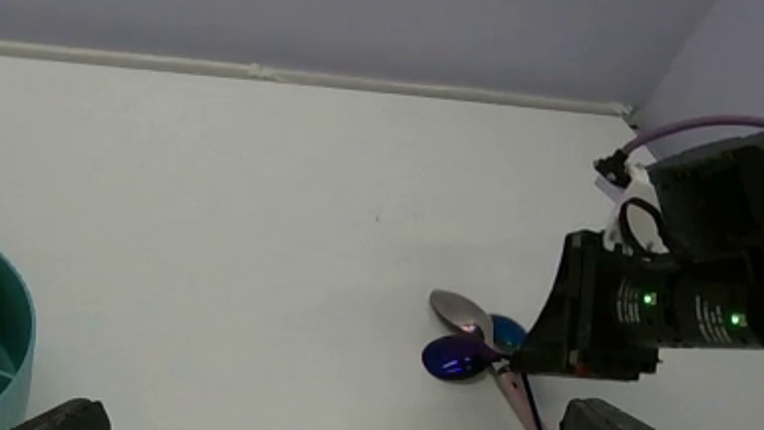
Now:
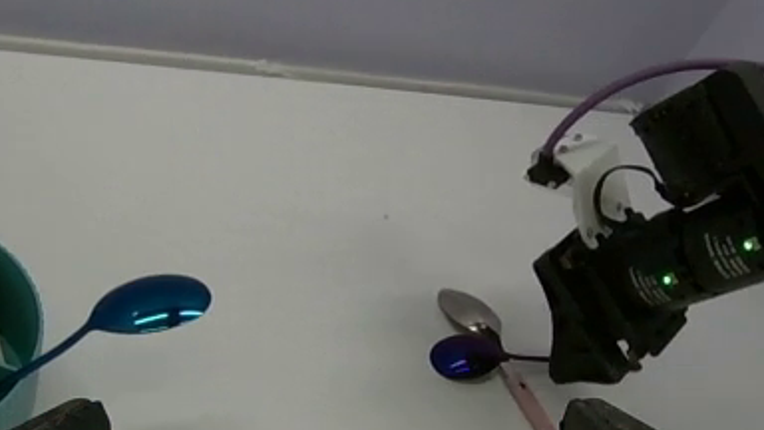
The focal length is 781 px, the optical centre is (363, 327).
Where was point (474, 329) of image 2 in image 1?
[467, 329]
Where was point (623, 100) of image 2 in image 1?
[614, 103]
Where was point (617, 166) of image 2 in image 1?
moved
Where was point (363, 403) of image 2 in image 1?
[356, 403]
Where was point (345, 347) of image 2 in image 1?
[338, 348]
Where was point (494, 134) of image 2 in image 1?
[486, 137]
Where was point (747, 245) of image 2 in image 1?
moved
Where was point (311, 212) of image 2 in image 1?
[304, 214]
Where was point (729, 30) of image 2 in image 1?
[719, 33]
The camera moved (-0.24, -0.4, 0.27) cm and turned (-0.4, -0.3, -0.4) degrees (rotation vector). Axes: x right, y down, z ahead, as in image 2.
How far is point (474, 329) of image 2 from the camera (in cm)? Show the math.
Match in image 1: (467, 329)
Lens distortion: small
With the camera's turn undone = (467, 329) rotated by (0.4, 0.3, 0.4) degrees = (471, 324)
Shift in y = 324 - 329 = -5 px, too small to triangulate
Depth by eye ≈ 61.2 cm
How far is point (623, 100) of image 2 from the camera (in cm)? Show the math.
Match in image 1: (614, 103)
Lens distortion: small
With the camera's turn undone = (614, 103) rotated by (0.4, 0.3, 0.4) degrees = (621, 98)
Shift in x = 621 - 623 = -2 px, too small to triangulate
Depth by eye ≈ 102.2 cm
